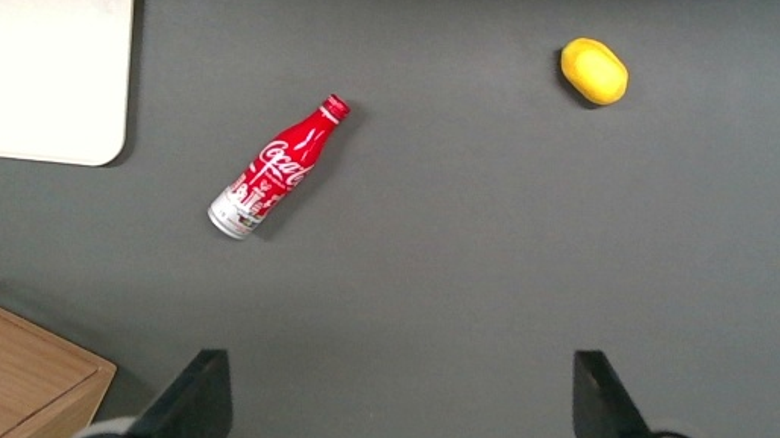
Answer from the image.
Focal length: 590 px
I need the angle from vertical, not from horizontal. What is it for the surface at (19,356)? about 3 degrees
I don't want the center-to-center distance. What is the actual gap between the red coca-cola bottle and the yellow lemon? about 23cm
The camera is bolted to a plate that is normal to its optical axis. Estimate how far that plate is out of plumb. about 79 degrees
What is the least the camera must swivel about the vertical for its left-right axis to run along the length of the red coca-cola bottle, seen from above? about 46 degrees
